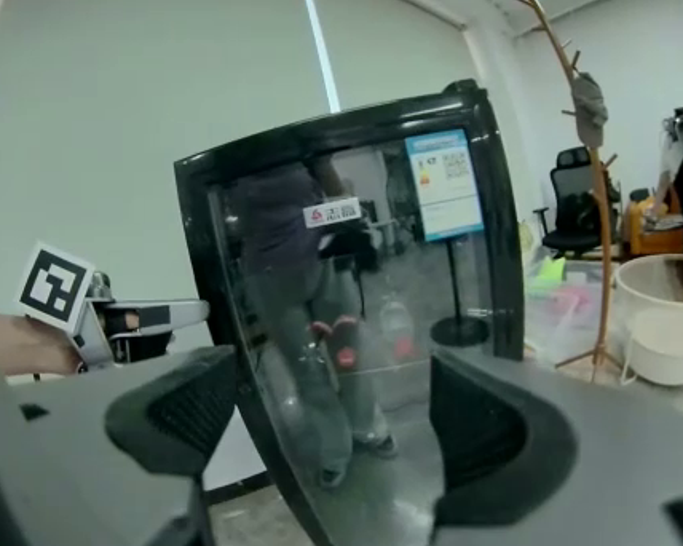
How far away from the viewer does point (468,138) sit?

8.6 inches.

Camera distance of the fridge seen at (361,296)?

11.0 inches.

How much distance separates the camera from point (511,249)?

9.6 inches.

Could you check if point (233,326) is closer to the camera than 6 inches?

No.

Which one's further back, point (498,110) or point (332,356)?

Point (498,110).

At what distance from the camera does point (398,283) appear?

10.7 inches.

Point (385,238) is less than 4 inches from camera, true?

No.

